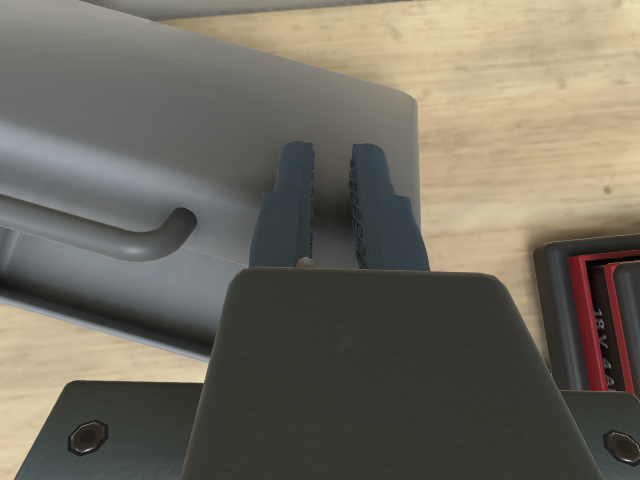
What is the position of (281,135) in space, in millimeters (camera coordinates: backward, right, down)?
(-203, -17, -46)

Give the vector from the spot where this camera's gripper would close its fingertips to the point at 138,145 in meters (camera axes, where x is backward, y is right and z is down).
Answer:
(-0.002, -0.071, -0.007)

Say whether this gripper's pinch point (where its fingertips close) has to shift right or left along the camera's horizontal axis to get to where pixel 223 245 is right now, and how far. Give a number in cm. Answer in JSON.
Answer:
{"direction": "left", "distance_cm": 4.0}

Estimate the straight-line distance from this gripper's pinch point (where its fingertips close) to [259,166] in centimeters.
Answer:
2.9

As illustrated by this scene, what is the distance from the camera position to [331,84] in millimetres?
282

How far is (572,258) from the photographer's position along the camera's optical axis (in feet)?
1.045

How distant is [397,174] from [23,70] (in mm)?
168

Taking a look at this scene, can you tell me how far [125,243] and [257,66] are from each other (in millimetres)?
174

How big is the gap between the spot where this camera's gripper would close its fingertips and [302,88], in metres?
0.114

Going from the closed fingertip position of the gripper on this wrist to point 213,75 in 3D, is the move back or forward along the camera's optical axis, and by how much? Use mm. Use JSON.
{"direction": "forward", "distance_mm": 81}

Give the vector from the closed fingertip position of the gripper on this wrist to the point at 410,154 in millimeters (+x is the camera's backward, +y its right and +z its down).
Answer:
(-52, 39, -13)

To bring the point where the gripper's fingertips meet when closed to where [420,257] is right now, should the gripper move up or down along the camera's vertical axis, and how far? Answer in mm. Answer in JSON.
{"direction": "down", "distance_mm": 32}

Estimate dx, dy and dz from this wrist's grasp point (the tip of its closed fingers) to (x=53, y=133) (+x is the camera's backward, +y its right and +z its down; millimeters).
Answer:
(5, -98, -10)

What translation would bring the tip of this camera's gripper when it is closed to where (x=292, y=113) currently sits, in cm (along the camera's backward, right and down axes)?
(-6.1, -1.8, -3.5)

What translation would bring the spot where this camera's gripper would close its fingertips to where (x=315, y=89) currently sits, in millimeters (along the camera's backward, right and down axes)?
(-100, -7, -60)

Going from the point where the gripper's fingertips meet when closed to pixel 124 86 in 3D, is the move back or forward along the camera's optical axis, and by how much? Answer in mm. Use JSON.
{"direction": "forward", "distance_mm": 42}

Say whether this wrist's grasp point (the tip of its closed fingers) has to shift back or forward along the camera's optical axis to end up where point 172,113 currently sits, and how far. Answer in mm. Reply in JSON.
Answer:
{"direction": "forward", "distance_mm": 30}

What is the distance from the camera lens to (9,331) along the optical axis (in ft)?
1.126

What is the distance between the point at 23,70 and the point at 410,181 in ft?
0.570

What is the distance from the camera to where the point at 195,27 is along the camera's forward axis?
38.1cm
